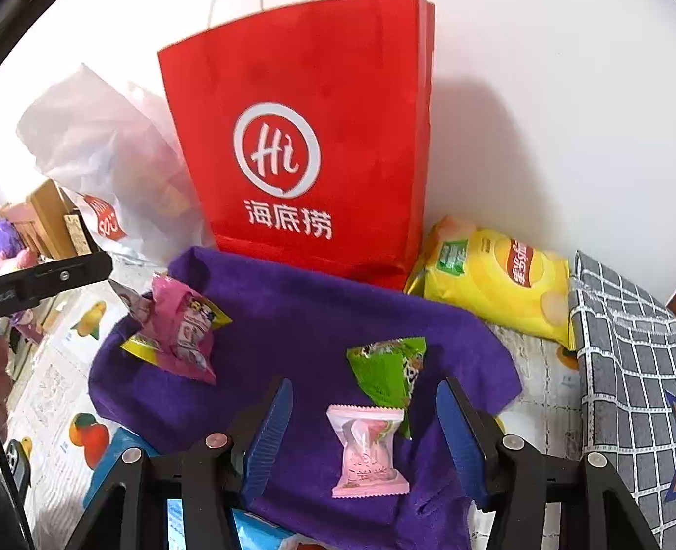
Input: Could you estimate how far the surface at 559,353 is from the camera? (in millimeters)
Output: 234 millimeters.
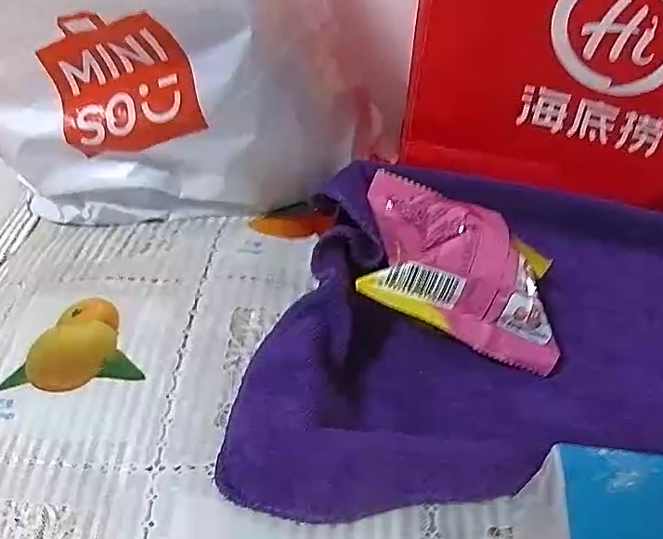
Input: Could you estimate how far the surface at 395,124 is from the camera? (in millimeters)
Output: 459 millimeters.
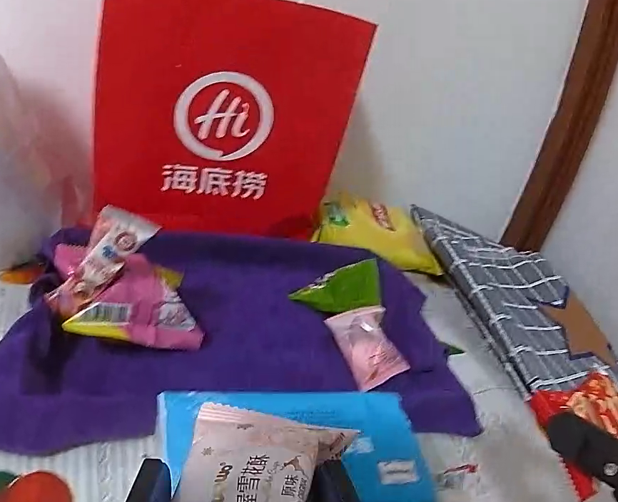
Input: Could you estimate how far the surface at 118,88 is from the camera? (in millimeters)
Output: 327 millimeters.
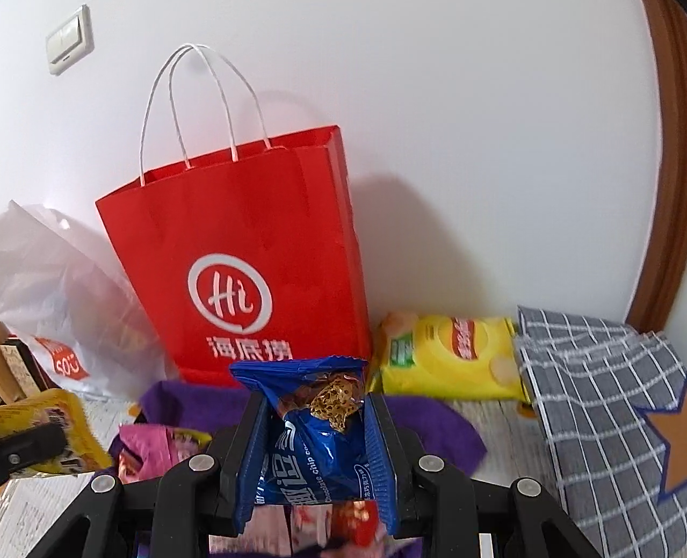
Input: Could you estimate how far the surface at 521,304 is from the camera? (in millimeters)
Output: 407 millimeters.
